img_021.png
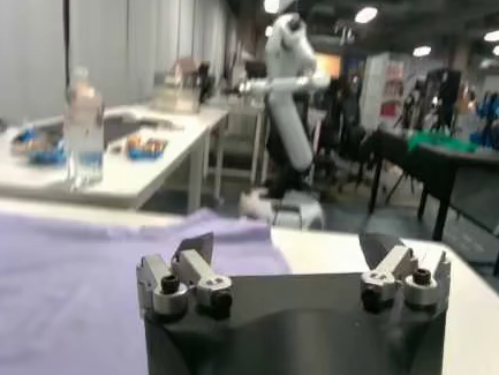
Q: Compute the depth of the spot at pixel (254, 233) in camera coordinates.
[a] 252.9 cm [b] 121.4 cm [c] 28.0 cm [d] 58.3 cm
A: [d] 58.3 cm
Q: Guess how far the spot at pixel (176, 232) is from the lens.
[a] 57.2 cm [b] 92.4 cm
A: [a] 57.2 cm
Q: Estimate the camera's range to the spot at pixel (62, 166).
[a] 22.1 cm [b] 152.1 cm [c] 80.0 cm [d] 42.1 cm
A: [c] 80.0 cm
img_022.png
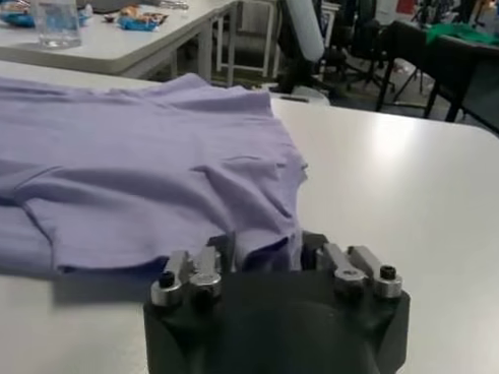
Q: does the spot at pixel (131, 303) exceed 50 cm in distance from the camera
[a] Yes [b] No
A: [b] No
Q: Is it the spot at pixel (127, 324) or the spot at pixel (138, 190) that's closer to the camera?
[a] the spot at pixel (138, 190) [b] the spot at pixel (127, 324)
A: [b] the spot at pixel (127, 324)
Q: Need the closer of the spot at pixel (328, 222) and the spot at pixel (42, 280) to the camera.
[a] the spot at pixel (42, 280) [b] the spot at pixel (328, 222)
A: [a] the spot at pixel (42, 280)
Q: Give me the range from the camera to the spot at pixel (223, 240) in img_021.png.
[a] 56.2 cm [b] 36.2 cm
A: [a] 56.2 cm
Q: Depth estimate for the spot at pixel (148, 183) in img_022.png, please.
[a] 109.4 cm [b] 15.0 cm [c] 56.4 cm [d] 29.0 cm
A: [d] 29.0 cm
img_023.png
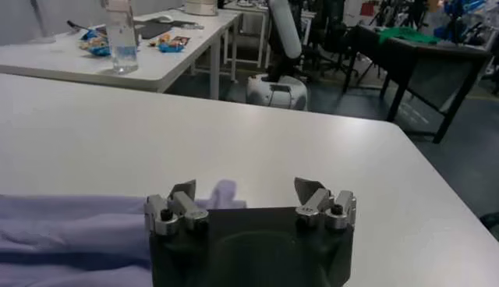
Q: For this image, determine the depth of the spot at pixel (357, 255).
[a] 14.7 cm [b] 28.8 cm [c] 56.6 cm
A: [b] 28.8 cm
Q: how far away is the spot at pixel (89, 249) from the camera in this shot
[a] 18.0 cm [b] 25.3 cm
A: [b] 25.3 cm
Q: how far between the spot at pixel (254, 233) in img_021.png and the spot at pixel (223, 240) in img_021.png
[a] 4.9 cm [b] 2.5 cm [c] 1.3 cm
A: [a] 4.9 cm
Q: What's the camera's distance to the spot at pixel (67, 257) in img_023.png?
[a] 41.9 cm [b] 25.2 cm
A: [b] 25.2 cm
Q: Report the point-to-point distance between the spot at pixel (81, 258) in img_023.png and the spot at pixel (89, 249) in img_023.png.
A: 1.2 cm
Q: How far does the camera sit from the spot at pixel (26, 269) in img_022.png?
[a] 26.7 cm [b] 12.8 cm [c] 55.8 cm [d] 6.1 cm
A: [a] 26.7 cm
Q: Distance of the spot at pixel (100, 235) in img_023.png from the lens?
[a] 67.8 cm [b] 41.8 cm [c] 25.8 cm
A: [c] 25.8 cm
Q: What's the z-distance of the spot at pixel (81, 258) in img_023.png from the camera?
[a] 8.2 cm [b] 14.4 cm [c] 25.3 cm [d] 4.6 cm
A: [c] 25.3 cm
